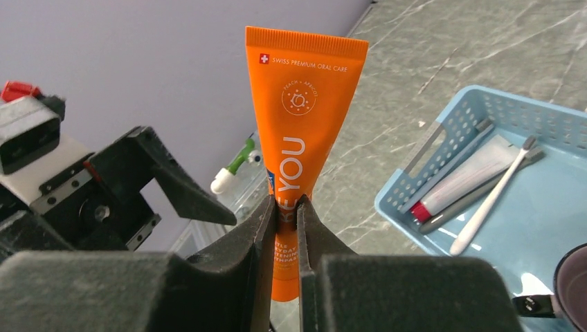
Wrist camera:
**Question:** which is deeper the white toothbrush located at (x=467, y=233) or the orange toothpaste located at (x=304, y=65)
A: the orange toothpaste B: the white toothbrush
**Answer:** B

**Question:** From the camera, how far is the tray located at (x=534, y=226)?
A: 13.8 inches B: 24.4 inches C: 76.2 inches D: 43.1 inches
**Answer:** A

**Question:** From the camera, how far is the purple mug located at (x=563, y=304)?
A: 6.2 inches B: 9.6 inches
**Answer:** B

